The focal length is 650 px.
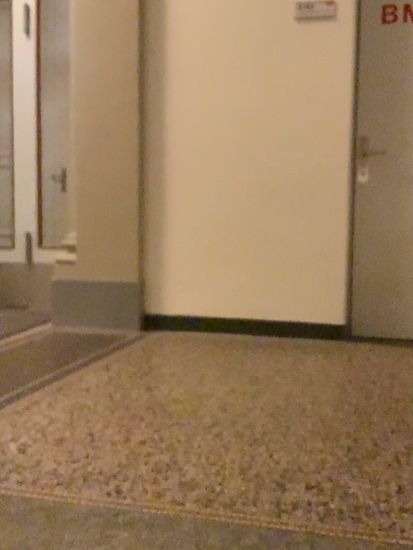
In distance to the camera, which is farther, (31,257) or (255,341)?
(31,257)

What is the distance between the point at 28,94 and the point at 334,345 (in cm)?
262

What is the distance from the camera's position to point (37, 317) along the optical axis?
3.96 meters

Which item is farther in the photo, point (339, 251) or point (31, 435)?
point (339, 251)

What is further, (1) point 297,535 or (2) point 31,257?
(2) point 31,257

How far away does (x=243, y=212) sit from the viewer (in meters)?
3.57

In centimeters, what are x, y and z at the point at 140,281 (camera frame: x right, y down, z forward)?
(-38, 4, 378)

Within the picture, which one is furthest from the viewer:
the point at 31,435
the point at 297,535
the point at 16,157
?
the point at 16,157

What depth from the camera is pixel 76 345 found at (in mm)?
3264

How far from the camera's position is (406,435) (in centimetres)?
200

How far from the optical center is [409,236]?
11.3 feet

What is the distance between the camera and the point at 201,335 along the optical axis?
11.5 ft

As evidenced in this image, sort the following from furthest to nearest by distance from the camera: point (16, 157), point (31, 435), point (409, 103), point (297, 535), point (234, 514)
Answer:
point (16, 157) > point (409, 103) > point (31, 435) > point (234, 514) > point (297, 535)

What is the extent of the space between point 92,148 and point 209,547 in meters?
2.70

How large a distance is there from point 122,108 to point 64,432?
2186mm

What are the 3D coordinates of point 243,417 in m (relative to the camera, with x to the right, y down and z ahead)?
(0.12, 0.47, 2.18)

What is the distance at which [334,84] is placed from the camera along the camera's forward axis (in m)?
3.37

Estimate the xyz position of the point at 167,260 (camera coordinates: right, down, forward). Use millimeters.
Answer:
(-220, -84, 3701)

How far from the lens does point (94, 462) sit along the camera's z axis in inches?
70.3

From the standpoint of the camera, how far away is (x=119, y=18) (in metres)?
3.60

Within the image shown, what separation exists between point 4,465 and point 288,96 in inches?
95.5

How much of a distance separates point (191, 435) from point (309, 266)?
1.70 metres

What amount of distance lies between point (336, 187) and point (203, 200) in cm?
74
